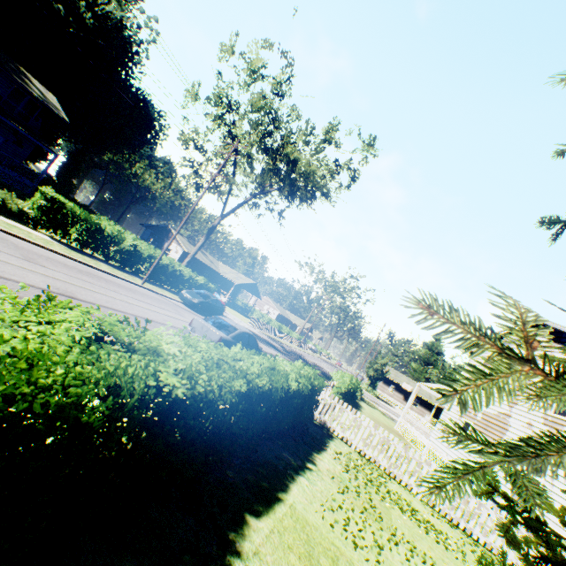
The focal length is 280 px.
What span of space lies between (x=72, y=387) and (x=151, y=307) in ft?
43.3

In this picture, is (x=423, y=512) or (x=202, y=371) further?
(x=423, y=512)

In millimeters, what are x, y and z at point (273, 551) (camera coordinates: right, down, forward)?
(-127, 3684, 3885)

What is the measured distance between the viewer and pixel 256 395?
16.3 ft

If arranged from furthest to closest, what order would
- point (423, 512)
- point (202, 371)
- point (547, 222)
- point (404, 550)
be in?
point (423, 512)
point (404, 550)
point (547, 222)
point (202, 371)

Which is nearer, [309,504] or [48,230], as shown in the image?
[309,504]

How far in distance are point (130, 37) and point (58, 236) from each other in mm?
47636

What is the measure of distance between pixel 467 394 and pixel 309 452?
290 inches

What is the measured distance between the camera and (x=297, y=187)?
29.2 meters

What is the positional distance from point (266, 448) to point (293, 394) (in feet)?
4.56

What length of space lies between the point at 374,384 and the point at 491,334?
2395 inches

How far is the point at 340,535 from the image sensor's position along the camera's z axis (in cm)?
511

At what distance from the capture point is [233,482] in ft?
15.8

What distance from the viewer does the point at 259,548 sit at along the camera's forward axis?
3787mm

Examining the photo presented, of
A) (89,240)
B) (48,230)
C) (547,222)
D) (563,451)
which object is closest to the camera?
(563,451)

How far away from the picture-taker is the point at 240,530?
153 inches

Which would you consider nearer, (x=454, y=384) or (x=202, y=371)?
(x=454, y=384)

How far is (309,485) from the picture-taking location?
244 inches

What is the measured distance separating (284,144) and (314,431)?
71.2ft

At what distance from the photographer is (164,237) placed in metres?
47.1

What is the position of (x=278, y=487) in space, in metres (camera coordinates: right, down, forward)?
(-0.09, 3.92, 5.42)

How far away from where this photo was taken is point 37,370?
1.76 meters

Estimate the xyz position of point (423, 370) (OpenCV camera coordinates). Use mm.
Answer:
(33774, 20989, 68188)
